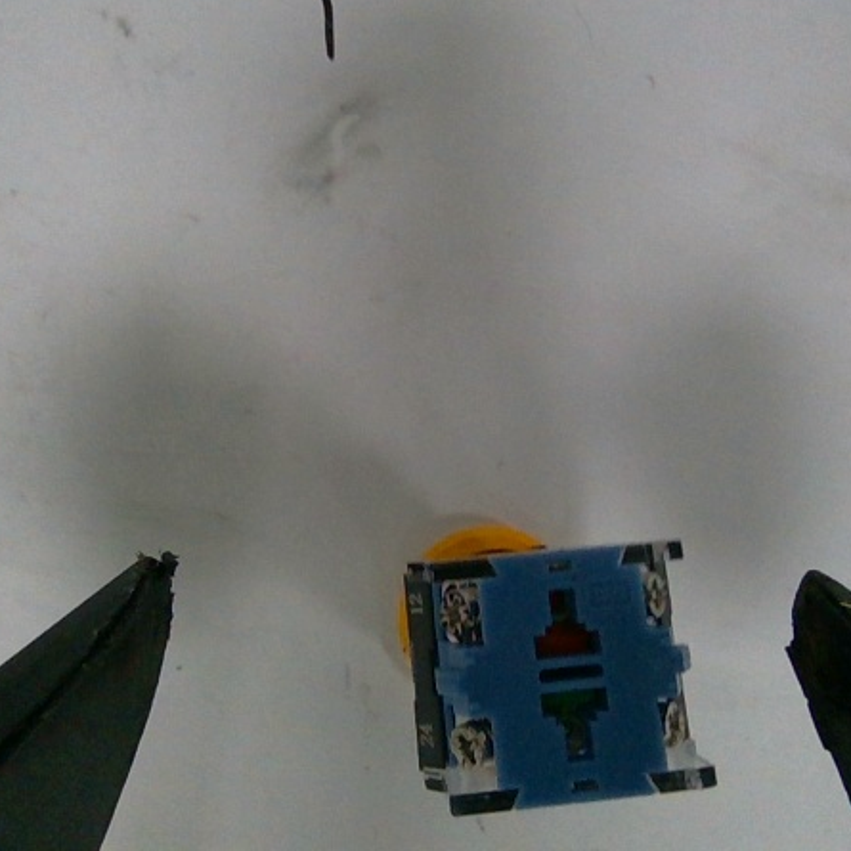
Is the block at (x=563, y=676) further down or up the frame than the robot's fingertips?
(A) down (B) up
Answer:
A
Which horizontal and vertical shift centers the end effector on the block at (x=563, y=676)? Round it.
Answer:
1 cm to the right / 1 cm down.
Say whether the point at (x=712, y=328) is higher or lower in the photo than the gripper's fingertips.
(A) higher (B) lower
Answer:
A
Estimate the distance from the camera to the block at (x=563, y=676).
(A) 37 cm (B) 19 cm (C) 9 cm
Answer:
C
